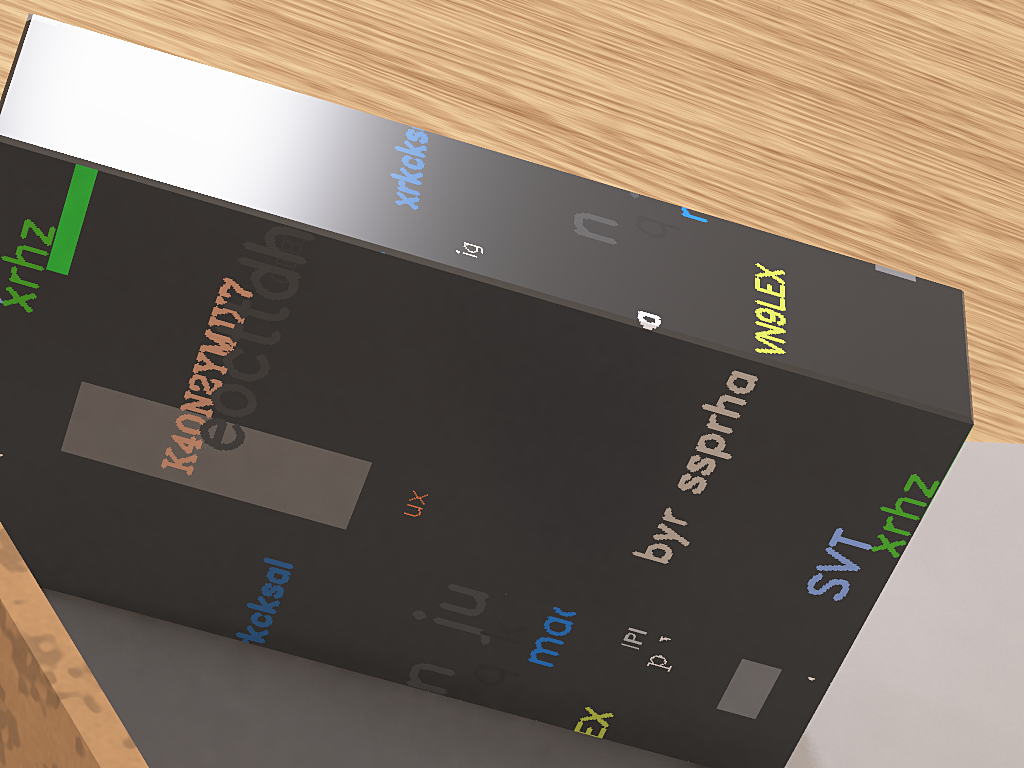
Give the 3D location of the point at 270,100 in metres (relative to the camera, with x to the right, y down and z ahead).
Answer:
(-0.042, -0.050, 0.552)

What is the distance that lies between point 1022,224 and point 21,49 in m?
1.699

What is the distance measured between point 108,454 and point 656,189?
152.8cm

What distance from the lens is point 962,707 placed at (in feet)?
2.108

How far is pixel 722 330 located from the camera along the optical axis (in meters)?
0.544

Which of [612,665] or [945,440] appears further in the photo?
[612,665]

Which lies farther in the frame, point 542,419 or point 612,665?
point 612,665

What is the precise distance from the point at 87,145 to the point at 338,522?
8.8 centimetres

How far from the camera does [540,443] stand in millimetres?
556

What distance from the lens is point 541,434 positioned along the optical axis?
0.555m

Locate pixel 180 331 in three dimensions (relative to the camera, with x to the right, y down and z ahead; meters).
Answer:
(-0.057, -0.009, 0.545)

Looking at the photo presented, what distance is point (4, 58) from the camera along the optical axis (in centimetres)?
196.2

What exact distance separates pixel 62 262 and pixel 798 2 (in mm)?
1812

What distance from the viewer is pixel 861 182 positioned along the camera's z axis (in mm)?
2158

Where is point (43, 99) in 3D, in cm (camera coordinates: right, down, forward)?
(-7.9, -4.8, 53.2)

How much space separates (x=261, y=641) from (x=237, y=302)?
0.266ft

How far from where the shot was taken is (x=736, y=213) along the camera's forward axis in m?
2.085

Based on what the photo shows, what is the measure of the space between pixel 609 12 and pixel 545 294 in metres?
1.701

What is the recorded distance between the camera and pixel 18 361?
55.2 centimetres

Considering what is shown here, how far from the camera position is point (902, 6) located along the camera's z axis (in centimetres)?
235.0
